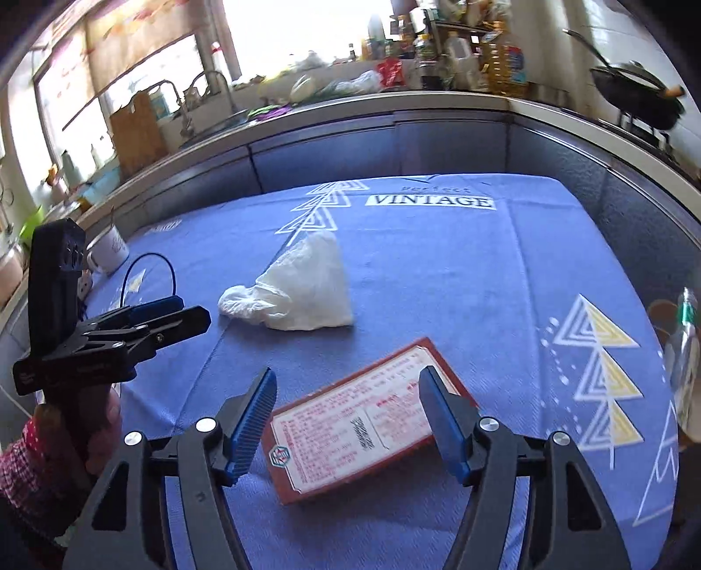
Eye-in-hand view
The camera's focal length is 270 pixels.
How far away from the viewer does pixel (230, 457) sit? -> around 6.6 cm
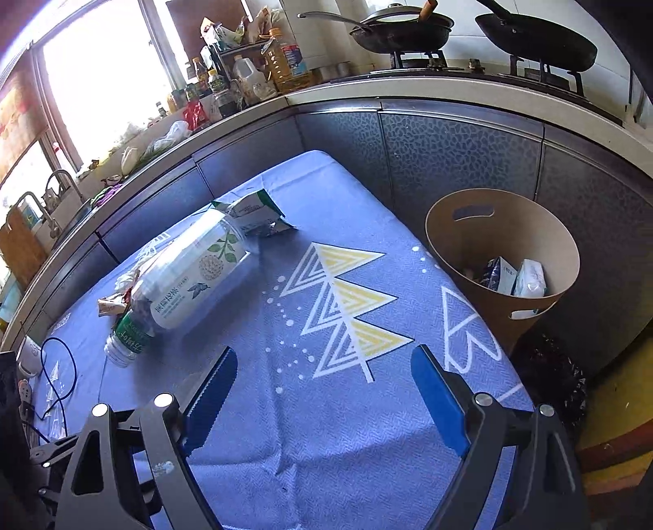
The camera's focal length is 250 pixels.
How far away from the viewer does pixel (368, 491) sit? -> around 10.7 cm
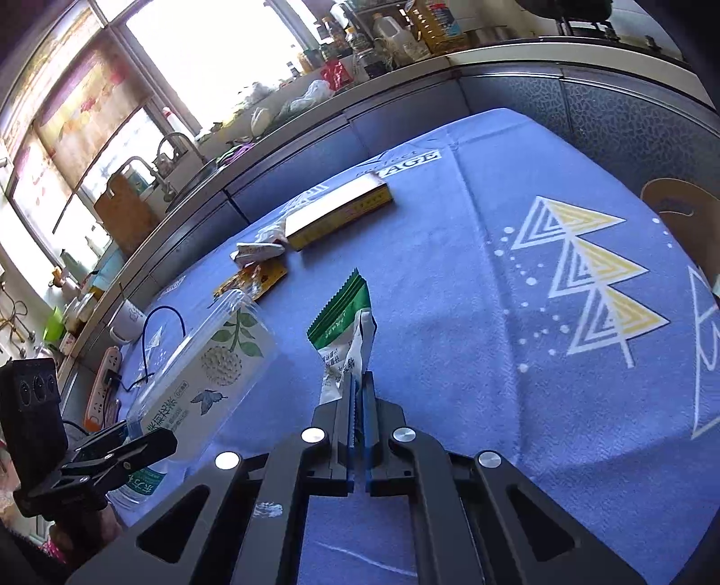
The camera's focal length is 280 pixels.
How far away from the viewer does pixel (177, 211) sit? -> around 62.1 cm
